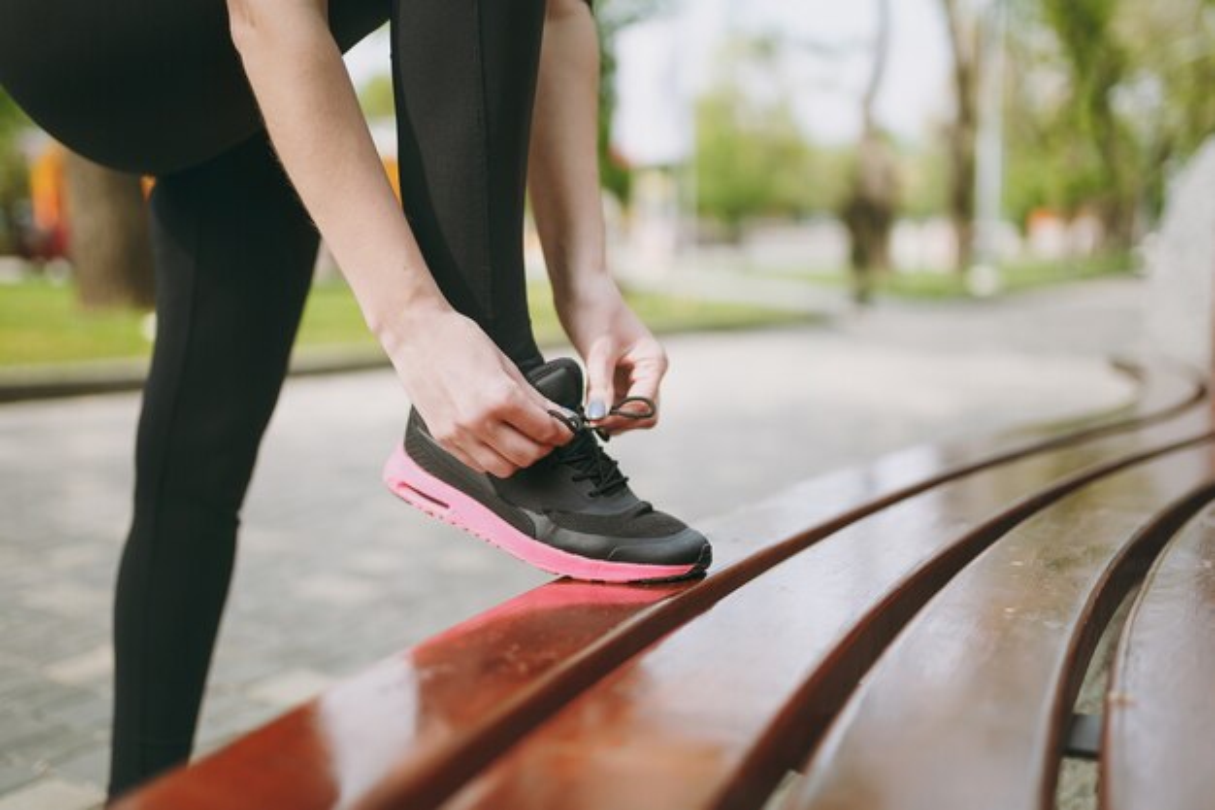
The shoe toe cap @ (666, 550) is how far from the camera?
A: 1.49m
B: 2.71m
A: 1.49m
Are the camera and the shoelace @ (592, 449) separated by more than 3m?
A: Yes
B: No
B: No
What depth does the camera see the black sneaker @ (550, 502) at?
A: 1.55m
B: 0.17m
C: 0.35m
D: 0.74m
A: 1.55m
